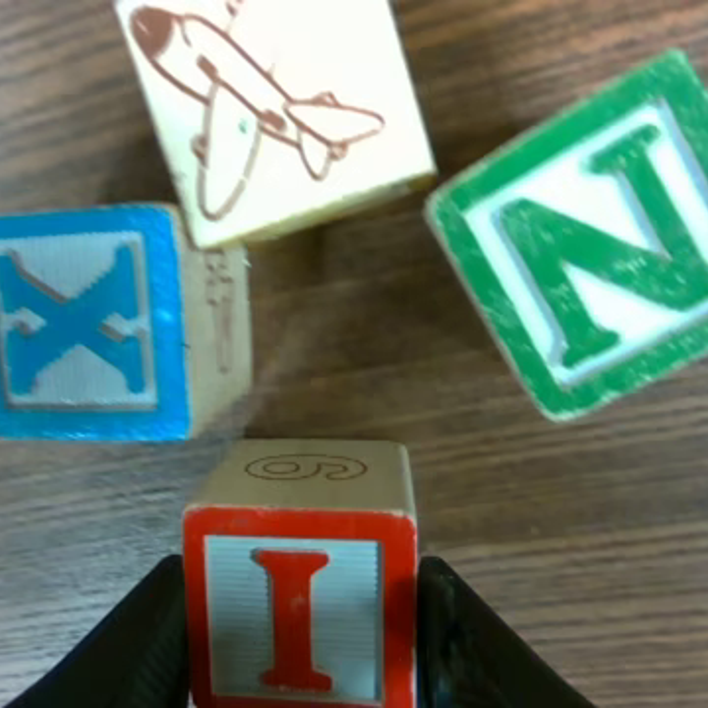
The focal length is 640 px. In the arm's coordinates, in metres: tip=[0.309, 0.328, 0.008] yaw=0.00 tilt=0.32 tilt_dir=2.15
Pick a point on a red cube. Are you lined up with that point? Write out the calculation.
Red cube: at (297, 590)
Going straight down, the gripper lands at: (303, 586)
Error right in the image ≈ 0.002 m
Error up in the image ≈ 0.007 m
Image right, in the arm's axes = (cos(yaw), sin(yaw)) = (cos(0.00), sin(0.00)) = (1.000, 0.000)
Image up, in the arm's axes = (-sin(yaw), cos(yaw)) = (0.000, 1.000)
Move = error right · image right + error up · image up = 0.002 · (1.000, 0.000) + 0.007 · (0.000, 1.000) = (0.002, 0.007) m
Target = tip + move = (0.309, 0.328) + (0.002, 0.007) = (0.311, 0.335) m
Length of the move = √(0.002² + 0.007²) = 0.007 m
Lined up (within 0.02 m)? 0.007 < 0.02, so yes
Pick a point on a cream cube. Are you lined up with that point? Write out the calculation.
Cream cube: at (270, 109)
Going straight down, the gripper lands at: (303, 586)
Error right in the image ≈ -0.001 m
Error up in the image ≈ 0.065 m
Image right, in the arm's axes = (cos(yaw), sin(yaw)) = (cos(0.00), sin(0.00)) = (1.000, 0.000)
Image up, in the arm's axes = (-sin(yaw), cos(yaw)) = (0.000, 1.000)
Move = error right · image right + error up · image up = -0.001 · (1.000, 0.000) + 0.065 · (0.000, 1.000) = (-0.001, 0.065) m
Target = tip + move = (0.309, 0.328) + (-0.001, 0.065) = (0.308, 0.393) m
Length of the move = √((-0.001)² + 0.065²) = 0.065 m
Lined up (within 0.02 m)? 0.065 ≥ 0.02, so no
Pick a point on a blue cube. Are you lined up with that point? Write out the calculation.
Blue cube: at (81, 327)
Going straight down, the gripper lands at: (303, 586)
Error right in the image ≈ -0.026 m
Error up in the image ≈ 0.040 m
Image right, in the arm's axes = (cos(yaw), sin(yaw)) = (cos(0.00), sin(0.00)) = (1.000, 0.000)
Image up, in the arm's axes = (-sin(yaw), cos(yaw)) = (0.000, 1.000)
Move = error right · image right + error up · image up = -0.026 · (1.000, 0.000) + 0.040 · (0.000, 1.000) = (-0.026, 0.040) m
Target = tip + move = (0.309, 0.328) + (-0.026, 0.040) = (0.283, 0.368) m
Length of the move = √((-0.026)² + 0.040²) = 0.048 m
Lined up (within 0.02 m)? 0.048 ≥ 0.02, so no
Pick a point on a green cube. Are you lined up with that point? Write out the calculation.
Green cube: at (616, 236)
Going straight down, the gripper lands at: (303, 586)
Error right in the image ≈ 0.036 m
Error up in the image ≈ 0.051 m
Image right, in the arm's axes = (cos(yaw), sin(yaw)) = (cos(0.00), sin(0.00)) = (1.000, 0.000)
Image up, in the arm's axes = (-sin(yaw), cos(yaw)) = (0.000, 1.000)
Move = error right · image right + error up · image up = 0.036 · (1.000, 0.000) + 0.051 · (0.000, 1.000) = (0.036, 0.051) m
Target = tip + move = (0.309, 0.328) + (0.036, 0.051) = (0.345, 0.379) m
Length of the move = √(0.036² + 0.051²) = 0.062 m
Lined up (within 0.02 m)? 0.062 ≥ 0.02, so no
